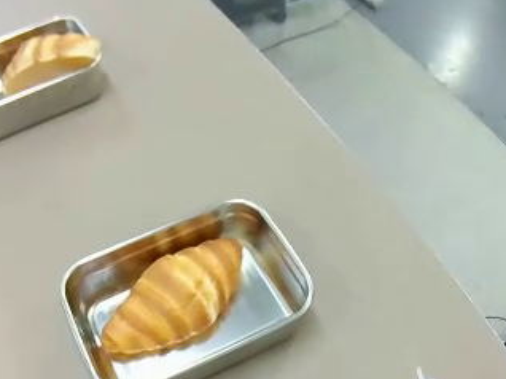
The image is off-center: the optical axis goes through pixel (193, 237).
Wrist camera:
how far is the croissant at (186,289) from the camera along each axis (x right, y down, z forward)? give three numbers in cm.
-0.5, 3.9, 46.2

